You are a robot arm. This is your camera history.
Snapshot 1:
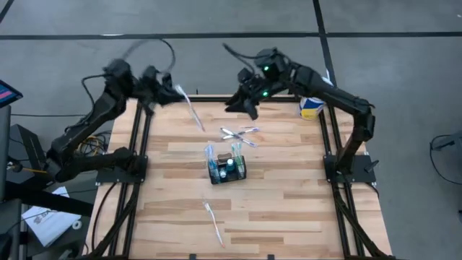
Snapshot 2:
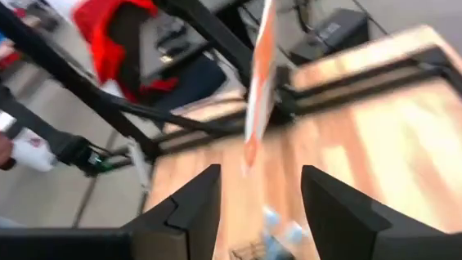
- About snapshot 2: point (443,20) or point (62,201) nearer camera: point (443,20)
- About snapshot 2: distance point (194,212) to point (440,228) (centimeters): 47
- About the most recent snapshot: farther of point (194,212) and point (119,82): point (119,82)
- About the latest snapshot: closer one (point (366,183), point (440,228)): point (440,228)
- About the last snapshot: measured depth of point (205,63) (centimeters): 160
